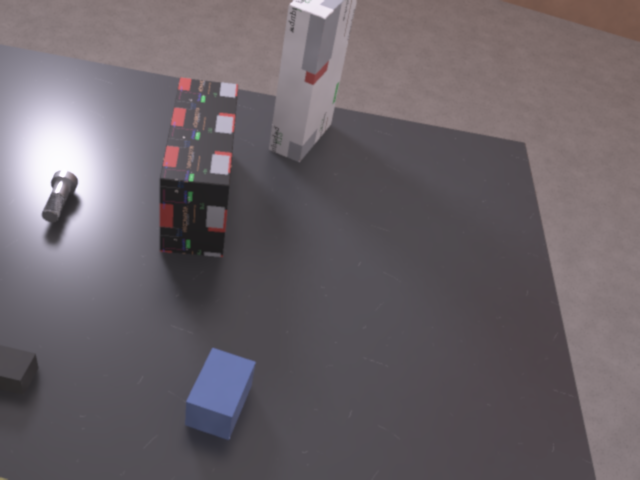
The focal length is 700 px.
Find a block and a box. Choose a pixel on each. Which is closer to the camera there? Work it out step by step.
Block: at (219, 393), depth ≈ 52.7 cm
Box: at (198, 168), depth ≈ 61.6 cm
Compare the depths: 52.7 < 61.6
Closer: block
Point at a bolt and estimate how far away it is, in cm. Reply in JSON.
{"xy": [59, 194], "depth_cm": 66.9}
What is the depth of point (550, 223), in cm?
212.8
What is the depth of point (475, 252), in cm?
73.4
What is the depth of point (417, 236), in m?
0.737
